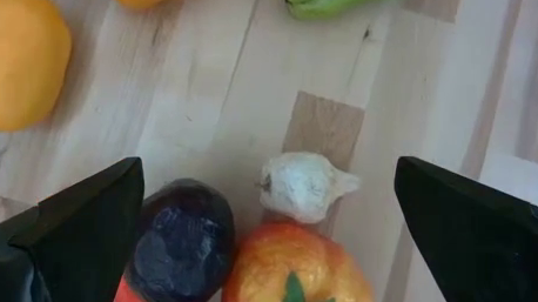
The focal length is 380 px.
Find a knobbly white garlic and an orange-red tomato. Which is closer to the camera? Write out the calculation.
Knobbly white garlic: at (303, 187), depth ~ 20.3 cm
Orange-red tomato: at (296, 277), depth ~ 18.1 cm
Depths: 18.1 < 20.3
Closer to the camera: orange-red tomato
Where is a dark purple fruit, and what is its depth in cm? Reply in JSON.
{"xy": [181, 246], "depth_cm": 17.8}
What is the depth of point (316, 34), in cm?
24.9
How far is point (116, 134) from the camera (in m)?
0.237
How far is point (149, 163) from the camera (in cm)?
23.7
